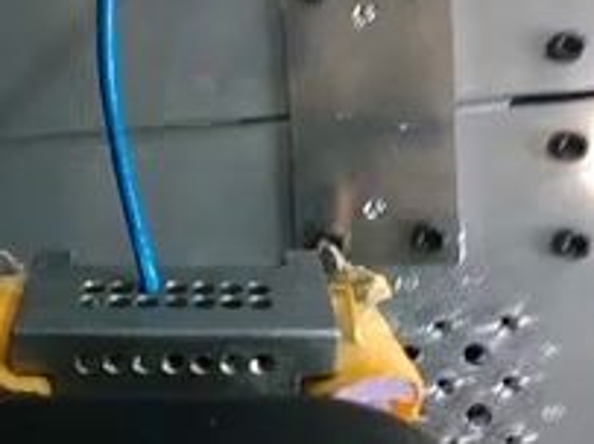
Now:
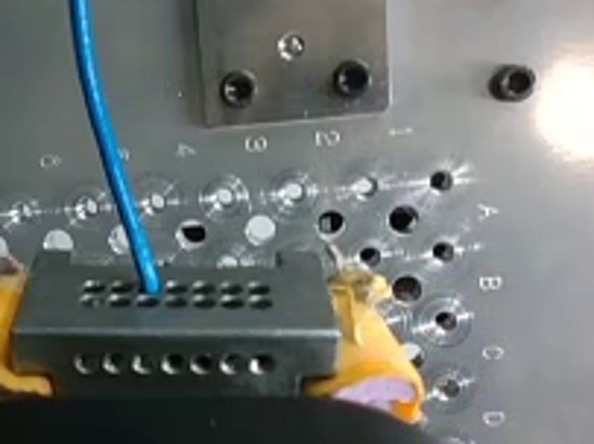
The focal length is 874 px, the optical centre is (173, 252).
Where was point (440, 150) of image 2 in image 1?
[507, 298]
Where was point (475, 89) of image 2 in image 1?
[538, 248]
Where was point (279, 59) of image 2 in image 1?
[363, 219]
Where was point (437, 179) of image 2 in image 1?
[504, 322]
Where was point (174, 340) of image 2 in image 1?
moved
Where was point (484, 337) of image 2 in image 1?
out of view
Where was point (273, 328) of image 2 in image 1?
moved
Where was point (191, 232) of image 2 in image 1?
hidden
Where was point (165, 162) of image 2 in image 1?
hidden
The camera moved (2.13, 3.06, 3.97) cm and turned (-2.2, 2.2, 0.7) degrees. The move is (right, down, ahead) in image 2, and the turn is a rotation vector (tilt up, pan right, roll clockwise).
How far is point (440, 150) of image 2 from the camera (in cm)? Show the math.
Match in image 1: (507, 298)
Lens distortion: small
Corrected for the turn = (507, 298) rotated by (2.2, -2.2, -0.7) degrees = (469, 260)
Shift in y = 260 - 150 = 110 px
Pixels from centre = 260 - 252 = 8 px
Depth = (focal length · move down - pixels from centre · move ahead) / shift = (874 · 3.06 - 8 · 3.97) / 110 = (2674.44 - 31.76) / 110 = 2642.68 / 110 = 24.0 cm
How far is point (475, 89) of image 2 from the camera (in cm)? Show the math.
Match in image 1: (538, 248)
Lens distortion: small
Corrected for the turn = (538, 248) rotated by (2.2, -2.2, -0.7) degrees = (499, 211)
Shift in y = 211 - 89 = 122 px
Pixels from centre = 211 - 252 = -41 px
Depth = (focal length · move down - pixels from centre · move ahead) / shift = (874 · 3.06 - (-41) · 3.97) / 122 = (2674.44 - (-162.77)) / 122 = 2837.21 / 122 = 23.3 cm
